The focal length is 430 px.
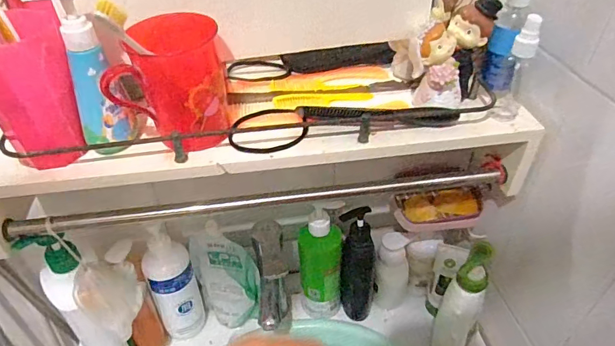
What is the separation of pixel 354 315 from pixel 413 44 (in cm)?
44.0

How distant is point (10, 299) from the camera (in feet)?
2.251

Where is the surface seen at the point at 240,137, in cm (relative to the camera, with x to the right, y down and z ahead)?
(-7.0, -3.7, 45.6)

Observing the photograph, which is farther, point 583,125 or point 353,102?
point 353,102

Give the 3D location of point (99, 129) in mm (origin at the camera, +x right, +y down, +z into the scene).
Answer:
(-198, -41, 414)

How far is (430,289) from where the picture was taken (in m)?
0.688

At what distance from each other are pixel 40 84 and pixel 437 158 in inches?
18.63

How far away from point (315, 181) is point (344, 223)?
3.03 inches

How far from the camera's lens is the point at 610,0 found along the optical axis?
0.392 m

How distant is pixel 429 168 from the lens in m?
0.613

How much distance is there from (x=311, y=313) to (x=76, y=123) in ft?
1.509

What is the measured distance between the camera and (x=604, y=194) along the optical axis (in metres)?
0.447

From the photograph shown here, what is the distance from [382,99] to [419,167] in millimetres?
139

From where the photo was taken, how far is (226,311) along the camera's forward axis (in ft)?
2.250

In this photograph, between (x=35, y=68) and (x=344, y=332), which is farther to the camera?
(x=344, y=332)

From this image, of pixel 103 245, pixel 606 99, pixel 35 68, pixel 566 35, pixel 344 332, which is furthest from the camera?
pixel 344 332

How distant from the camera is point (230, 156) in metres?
0.435

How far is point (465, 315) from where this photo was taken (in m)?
0.551

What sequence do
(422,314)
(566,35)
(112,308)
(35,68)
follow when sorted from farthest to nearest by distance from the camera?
(422,314)
(112,308)
(566,35)
(35,68)

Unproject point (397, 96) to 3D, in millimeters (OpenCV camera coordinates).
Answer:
(109, -93, 527)

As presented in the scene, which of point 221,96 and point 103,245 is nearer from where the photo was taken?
point 221,96

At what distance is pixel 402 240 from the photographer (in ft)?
2.153

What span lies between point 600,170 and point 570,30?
5.78 inches
